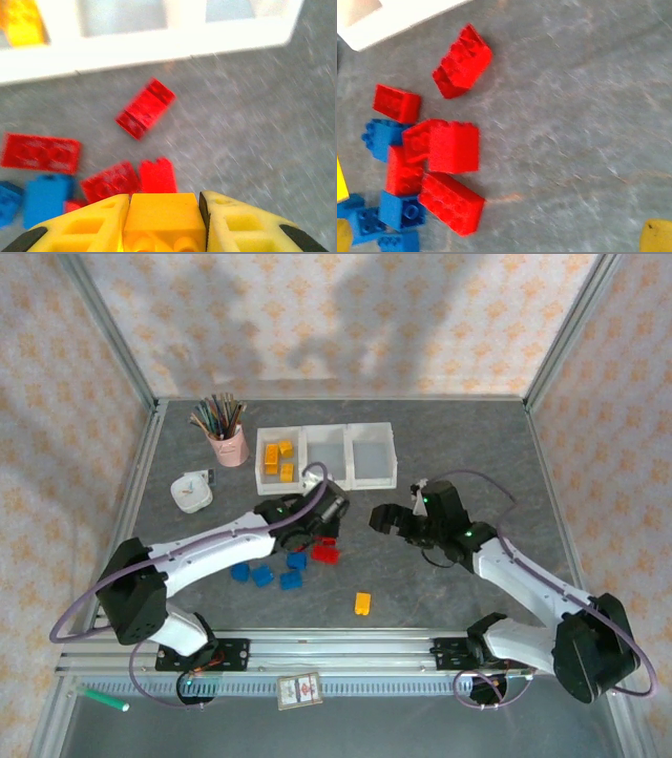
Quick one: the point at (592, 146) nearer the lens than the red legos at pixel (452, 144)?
Yep.
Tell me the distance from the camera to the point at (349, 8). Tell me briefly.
Estimated at 14 inches.
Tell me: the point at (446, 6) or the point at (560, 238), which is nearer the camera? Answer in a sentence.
I'd say the point at (560, 238).
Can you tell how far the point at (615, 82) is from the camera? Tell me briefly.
About 7 inches.
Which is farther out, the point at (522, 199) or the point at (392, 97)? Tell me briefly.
The point at (392, 97), by depth.
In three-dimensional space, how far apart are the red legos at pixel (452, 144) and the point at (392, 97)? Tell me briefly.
Best guess: 5 inches.
